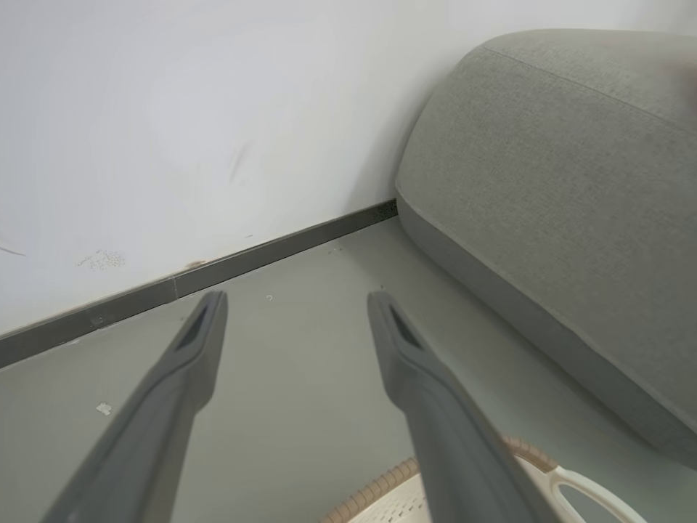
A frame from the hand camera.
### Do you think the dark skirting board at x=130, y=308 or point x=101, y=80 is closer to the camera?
Point x=101, y=80.

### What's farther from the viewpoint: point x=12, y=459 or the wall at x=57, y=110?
Point x=12, y=459.

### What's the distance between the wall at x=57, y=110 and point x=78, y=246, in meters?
About 0.146 meters.

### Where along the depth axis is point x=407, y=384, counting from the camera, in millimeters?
About 78 millimeters.

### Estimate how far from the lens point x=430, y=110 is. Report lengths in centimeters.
About 49.2 centimeters.

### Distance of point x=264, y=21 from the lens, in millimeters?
About 316 millimeters.

